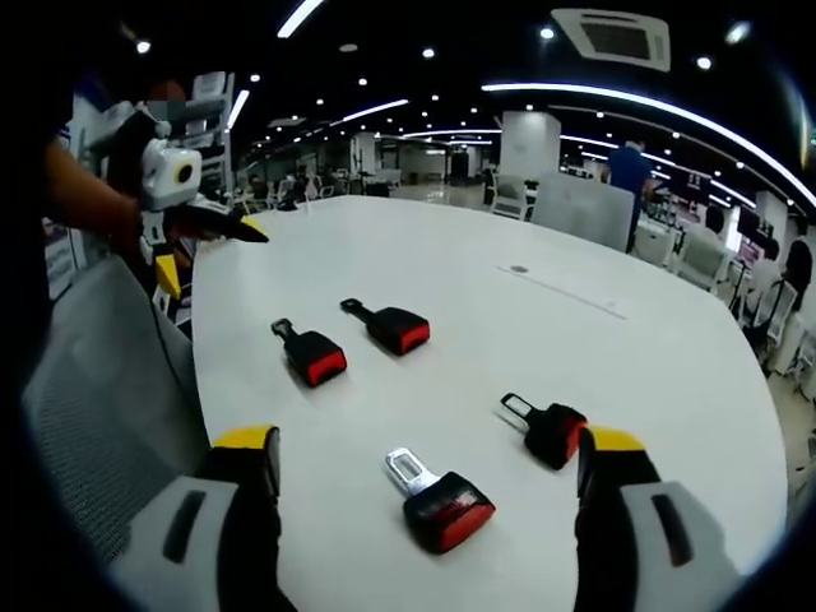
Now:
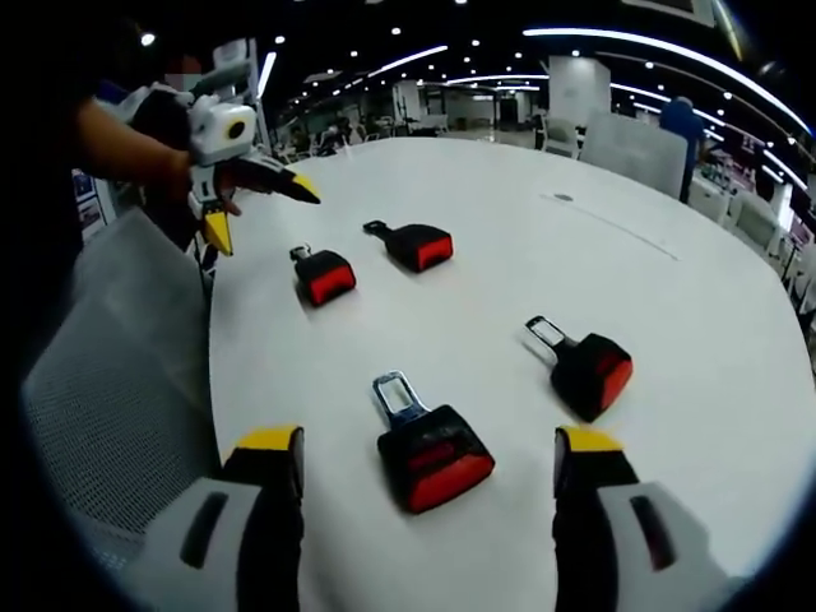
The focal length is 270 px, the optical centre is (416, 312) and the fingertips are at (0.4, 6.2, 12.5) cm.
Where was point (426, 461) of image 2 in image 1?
[443, 514]
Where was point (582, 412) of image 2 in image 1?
[552, 463]
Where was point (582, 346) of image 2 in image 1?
[546, 414]
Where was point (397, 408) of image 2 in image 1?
[410, 478]
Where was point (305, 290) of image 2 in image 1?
[298, 370]
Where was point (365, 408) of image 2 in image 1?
[382, 481]
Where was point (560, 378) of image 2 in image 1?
[532, 440]
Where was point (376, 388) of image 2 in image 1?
[389, 463]
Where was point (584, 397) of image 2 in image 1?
[552, 452]
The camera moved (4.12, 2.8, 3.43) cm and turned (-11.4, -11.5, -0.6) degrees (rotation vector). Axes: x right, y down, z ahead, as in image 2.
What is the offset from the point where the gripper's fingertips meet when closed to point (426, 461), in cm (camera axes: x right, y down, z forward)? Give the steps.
In image 1: (443, 514)
Lens distortion: too large to triangulate
Depth ≈ 11.0 cm
Right of the camera ≈ 0.4 cm
Down from the camera ≈ 6.8 cm
Offset = (right, down, depth) - fingertips = (0.4, 6.8, 11.0) - (0.4, 6.2, 12.5) = (0.0, 0.6, -1.5) cm
If I closed now, would that point be between the fingertips? yes
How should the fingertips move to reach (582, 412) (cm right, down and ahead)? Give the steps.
In image 1: (552, 463)
Lens distortion: too large to triangulate
Depth ≈ 13.5 cm
Right of the camera ≈ 10.2 cm
Down from the camera ≈ 6.1 cm
Offset = (right, down, depth) - fingertips = (10.2, 6.1, 13.5) - (0.4, 6.2, 12.5) = (9.8, -0.1, 1.0) cm
If I closed now, would that point be between the fingertips? no
